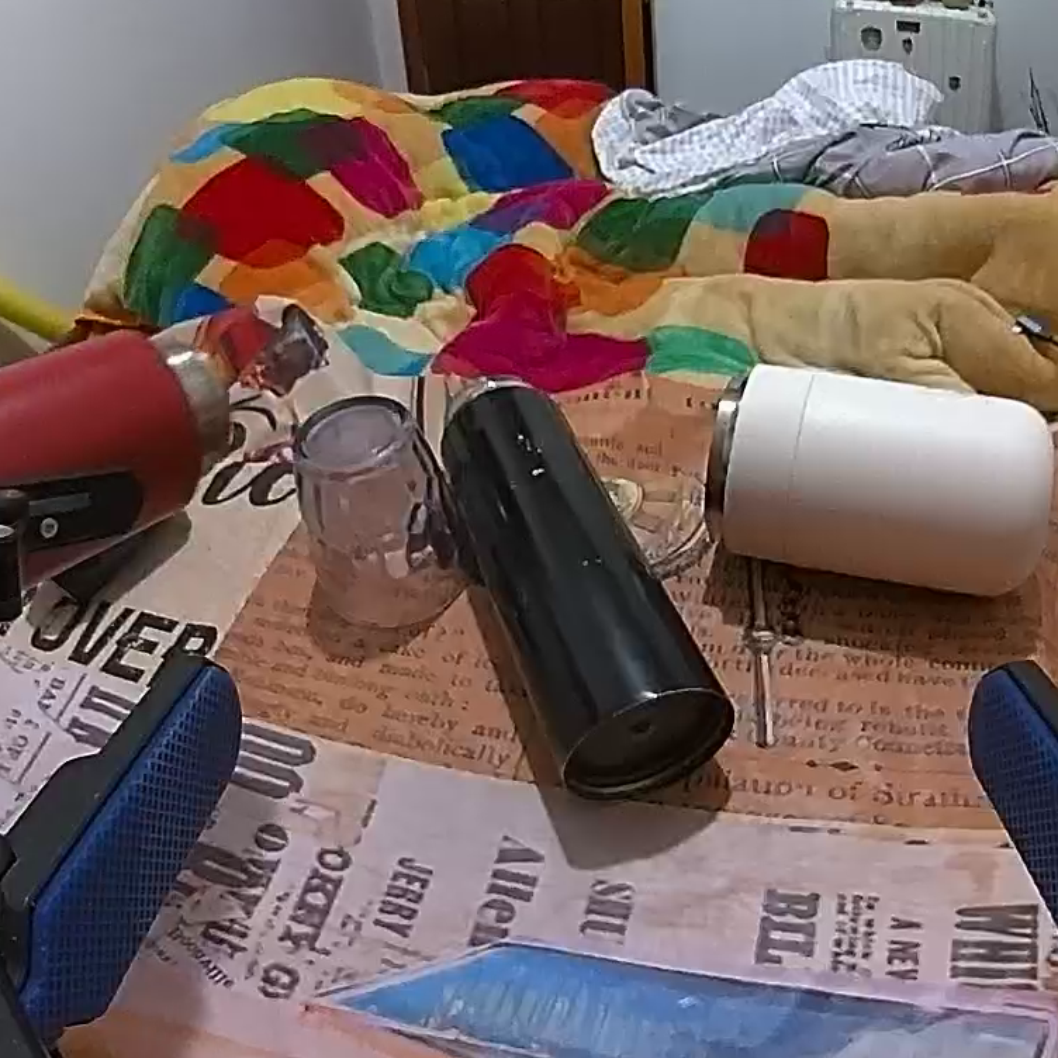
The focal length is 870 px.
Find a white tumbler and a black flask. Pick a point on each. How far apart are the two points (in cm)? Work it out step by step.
White tumbler: at (885, 476), depth ≈ 32.5 cm
Black flask: at (583, 595), depth ≈ 30.5 cm
Gap in the image plane ≈ 12.4 cm
Depth gap = 32.5 − 30.5 = 2.0 cm
Total distance = √(gap in the image plane² + depth gap²) = √(12.4² + 2.0²) = 12.6 cm
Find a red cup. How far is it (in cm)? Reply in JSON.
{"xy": [48, 419], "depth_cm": 19.7}
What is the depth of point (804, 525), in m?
0.34
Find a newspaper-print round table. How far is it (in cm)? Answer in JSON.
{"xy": [625, 919], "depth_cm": 26.2}
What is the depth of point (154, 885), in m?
0.08
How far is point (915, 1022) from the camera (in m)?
0.22
